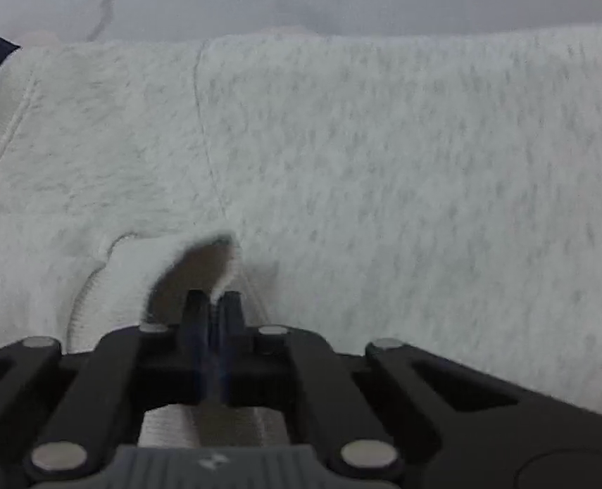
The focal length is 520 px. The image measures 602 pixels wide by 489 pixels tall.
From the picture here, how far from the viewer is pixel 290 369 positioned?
9.4cm

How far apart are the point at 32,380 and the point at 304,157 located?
143mm

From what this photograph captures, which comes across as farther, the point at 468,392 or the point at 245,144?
the point at 245,144

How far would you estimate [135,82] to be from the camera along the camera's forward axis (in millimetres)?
235

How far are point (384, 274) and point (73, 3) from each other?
0.280m

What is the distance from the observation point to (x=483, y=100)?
0.166 meters

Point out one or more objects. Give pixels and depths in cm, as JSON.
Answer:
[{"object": "light grey sweatshirt", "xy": [436, 161], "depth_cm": 17.4}]

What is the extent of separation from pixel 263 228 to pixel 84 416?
5.34 inches

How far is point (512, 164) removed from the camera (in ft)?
0.519

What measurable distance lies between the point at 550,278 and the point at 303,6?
189mm

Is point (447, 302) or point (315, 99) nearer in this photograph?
point (447, 302)

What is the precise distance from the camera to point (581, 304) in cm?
13.6

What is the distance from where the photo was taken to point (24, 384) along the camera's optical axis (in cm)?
7.2

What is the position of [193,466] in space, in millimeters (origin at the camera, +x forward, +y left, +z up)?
(58, 12, -26)

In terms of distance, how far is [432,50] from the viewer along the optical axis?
0.596ft

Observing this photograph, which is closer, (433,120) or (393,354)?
(393,354)

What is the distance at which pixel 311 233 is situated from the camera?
190 mm

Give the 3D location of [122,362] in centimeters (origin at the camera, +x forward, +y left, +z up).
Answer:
(8.4, 2.9, -2.1)
